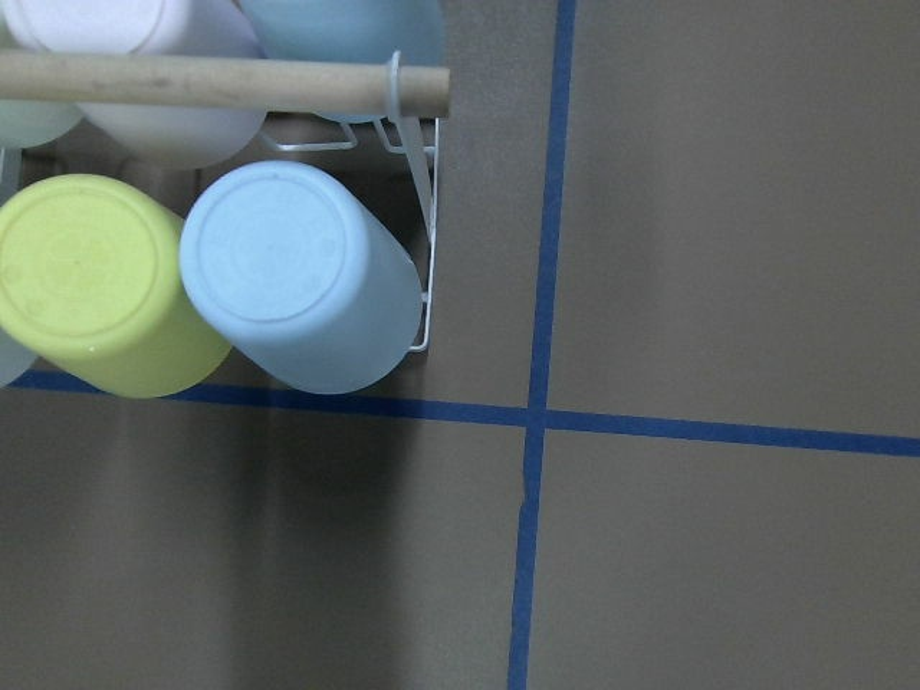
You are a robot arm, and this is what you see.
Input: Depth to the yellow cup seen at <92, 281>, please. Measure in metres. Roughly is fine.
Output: About 0.20 metres
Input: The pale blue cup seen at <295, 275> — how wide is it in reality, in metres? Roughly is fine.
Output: About 0.06 metres
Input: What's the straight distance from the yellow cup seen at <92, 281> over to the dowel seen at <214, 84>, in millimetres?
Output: About 70 millimetres
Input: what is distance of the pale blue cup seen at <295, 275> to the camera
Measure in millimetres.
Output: About 197 millimetres
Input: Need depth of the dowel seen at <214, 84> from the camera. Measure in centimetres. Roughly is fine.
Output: About 18 centimetres
